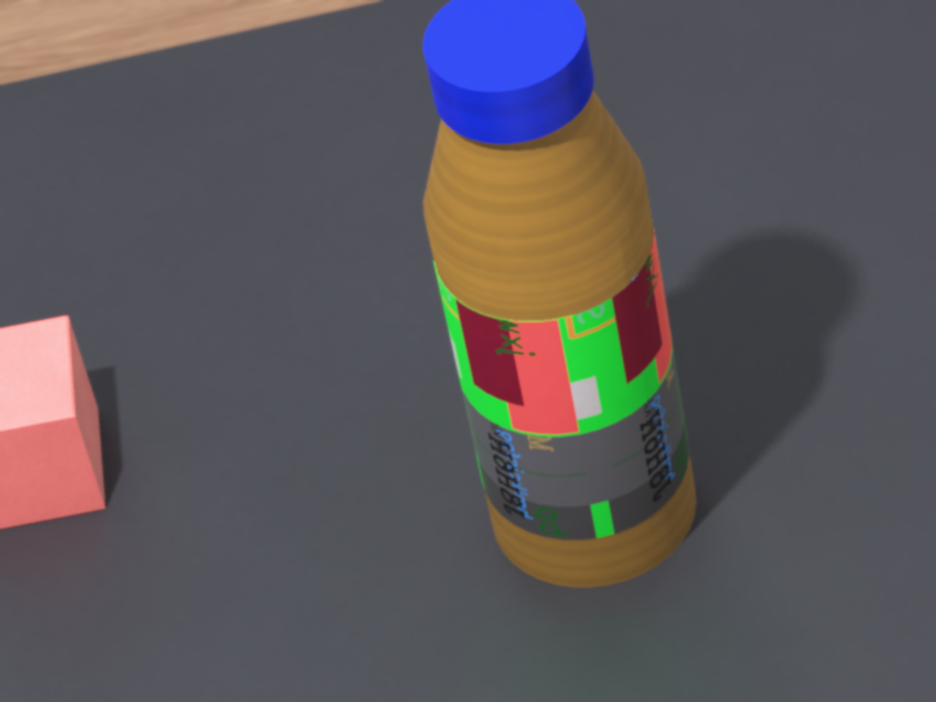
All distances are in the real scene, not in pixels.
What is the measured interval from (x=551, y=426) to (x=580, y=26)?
87 mm

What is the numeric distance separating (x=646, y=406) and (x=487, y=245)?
0.057m

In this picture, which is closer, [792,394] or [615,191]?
[615,191]

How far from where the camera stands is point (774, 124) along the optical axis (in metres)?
0.871

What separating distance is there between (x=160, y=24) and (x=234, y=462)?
1.197m

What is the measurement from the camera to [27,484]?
812 millimetres

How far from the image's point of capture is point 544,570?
2.576 feet

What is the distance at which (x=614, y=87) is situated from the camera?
2.913 ft

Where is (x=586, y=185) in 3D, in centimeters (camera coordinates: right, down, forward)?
(2.2, -3.1, 71.5)

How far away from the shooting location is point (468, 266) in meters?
0.724

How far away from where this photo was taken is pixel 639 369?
748 millimetres

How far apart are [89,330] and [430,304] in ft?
0.254

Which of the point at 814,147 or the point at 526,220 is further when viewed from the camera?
the point at 814,147

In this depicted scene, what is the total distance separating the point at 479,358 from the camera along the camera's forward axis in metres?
0.744

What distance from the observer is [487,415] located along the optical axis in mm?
757

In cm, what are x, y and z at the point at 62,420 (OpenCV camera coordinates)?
(-8.4, 1.4, 79.9)

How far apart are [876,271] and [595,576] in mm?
103

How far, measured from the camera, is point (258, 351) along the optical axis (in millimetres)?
846

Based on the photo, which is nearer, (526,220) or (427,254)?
(526,220)

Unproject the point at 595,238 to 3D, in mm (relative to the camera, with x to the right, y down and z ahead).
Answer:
(24, -21, 719)
